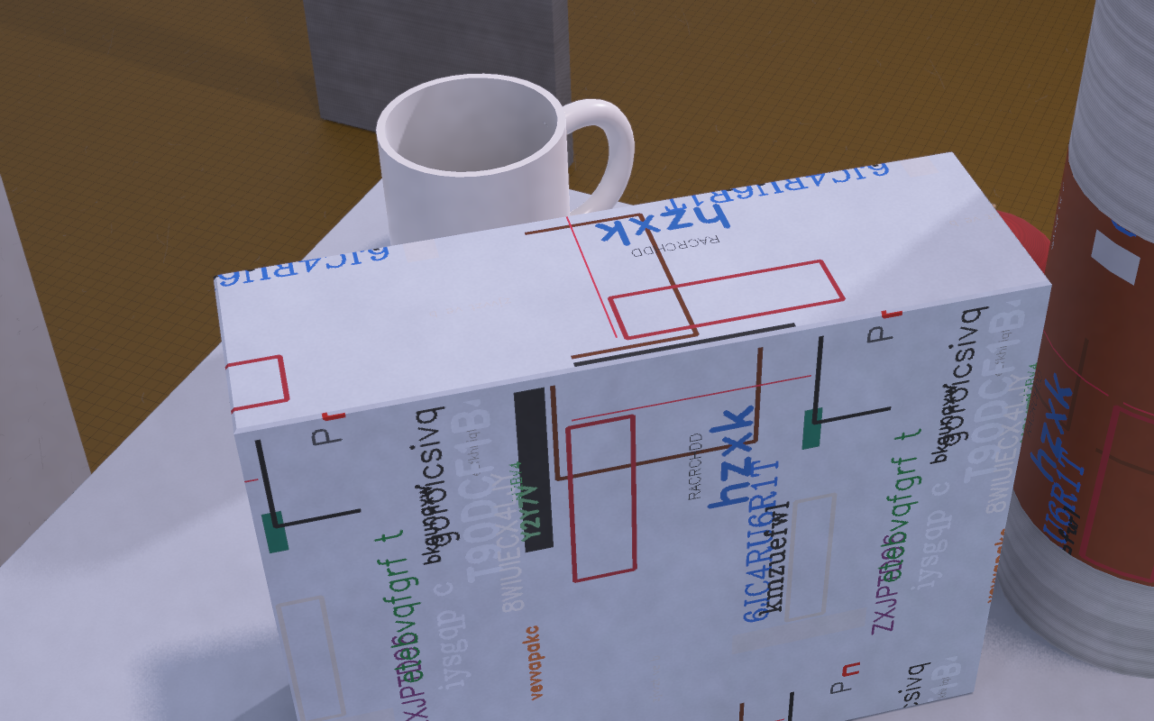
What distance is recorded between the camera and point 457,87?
0.631 metres

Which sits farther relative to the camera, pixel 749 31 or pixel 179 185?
pixel 749 31

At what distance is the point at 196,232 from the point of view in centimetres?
203.1

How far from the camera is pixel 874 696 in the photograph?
19.60 inches

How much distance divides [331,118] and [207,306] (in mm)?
391

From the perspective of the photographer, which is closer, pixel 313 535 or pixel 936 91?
pixel 313 535

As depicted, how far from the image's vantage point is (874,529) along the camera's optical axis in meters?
0.450

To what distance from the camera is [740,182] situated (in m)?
2.076

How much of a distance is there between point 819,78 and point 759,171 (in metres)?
0.235

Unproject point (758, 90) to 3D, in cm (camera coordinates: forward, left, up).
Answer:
(223.6, -24.0, 35.7)

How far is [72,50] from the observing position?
237.1 centimetres

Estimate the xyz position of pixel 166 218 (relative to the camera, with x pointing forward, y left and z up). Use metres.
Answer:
(2.055, 0.498, 0.172)

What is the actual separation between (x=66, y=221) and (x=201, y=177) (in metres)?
0.173

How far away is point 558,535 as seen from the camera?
1.385 ft

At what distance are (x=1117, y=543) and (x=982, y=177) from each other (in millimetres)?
1645

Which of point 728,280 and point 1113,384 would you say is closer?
point 728,280

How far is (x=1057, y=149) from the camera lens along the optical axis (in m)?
2.110

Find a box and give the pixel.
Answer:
(643, 454)
